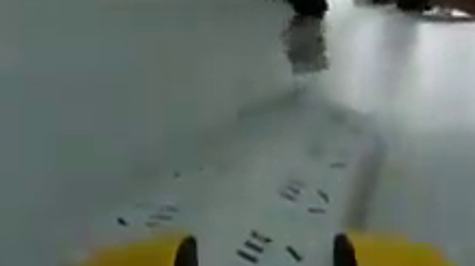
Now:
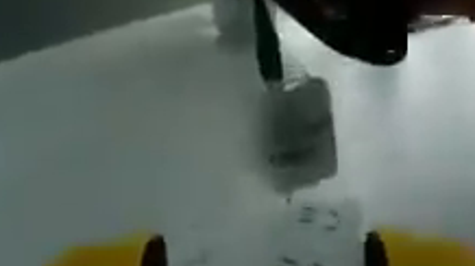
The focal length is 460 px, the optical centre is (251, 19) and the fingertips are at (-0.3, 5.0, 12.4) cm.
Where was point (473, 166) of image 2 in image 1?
[462, 138]
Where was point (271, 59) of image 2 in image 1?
[310, 0]
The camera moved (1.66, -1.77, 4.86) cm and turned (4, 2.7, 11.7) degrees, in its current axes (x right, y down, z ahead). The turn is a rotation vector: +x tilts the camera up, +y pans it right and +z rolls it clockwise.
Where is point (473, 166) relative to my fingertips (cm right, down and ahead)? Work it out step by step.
In image 1: (462, 138)
Lens distortion: too large to triangulate
Depth by eye ≈ 28.6 cm
Right of the camera ≈ 15.7 cm
Down from the camera ≈ 10.5 cm
From the fingertips = (right, down, depth) − fingertips = (15.7, 10.5, 28.6) − (-0.3, 5.0, 12.4) = (16.0, 5.5, 16.2) cm
Would closing now pinch that exact spot? no
